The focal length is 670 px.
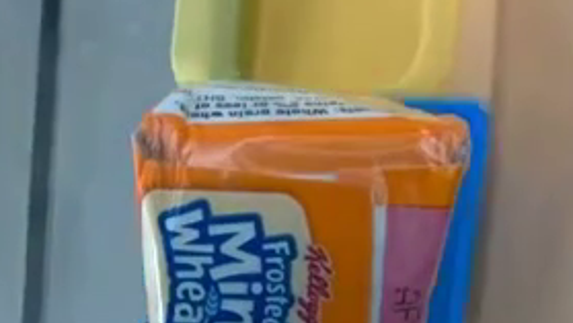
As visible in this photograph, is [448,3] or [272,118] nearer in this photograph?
[272,118]

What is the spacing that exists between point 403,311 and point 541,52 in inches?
10.52

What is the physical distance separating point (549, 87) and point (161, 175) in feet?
0.899

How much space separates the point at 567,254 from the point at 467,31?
0.371 ft

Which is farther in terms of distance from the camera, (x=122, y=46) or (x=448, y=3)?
(x=122, y=46)

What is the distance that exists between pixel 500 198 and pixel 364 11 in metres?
0.118

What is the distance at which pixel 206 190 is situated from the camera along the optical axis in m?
0.078

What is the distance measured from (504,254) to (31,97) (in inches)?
60.50

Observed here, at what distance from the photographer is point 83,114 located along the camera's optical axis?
1559 mm

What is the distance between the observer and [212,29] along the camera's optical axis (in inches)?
14.11

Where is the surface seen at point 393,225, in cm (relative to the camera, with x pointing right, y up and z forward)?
(1.2, -0.8, 7.8)

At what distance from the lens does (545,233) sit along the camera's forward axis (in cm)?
31.1

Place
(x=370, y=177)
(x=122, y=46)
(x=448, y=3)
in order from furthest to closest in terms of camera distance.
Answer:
(x=122, y=46), (x=448, y=3), (x=370, y=177)

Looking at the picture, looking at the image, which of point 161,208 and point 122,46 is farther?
point 122,46

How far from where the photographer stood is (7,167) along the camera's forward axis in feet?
5.513

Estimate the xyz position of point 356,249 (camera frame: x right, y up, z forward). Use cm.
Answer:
(0.8, -1.0, 7.8)

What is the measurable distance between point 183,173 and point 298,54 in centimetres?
30.3

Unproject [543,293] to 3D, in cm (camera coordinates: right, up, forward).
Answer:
(11.5, -6.0, 30.9)

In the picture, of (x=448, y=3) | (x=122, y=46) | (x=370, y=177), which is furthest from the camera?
(x=122, y=46)

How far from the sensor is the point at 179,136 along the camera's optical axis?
0.078 metres

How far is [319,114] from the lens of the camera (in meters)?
0.082

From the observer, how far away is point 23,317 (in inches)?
63.69

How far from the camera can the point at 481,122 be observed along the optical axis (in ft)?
1.004
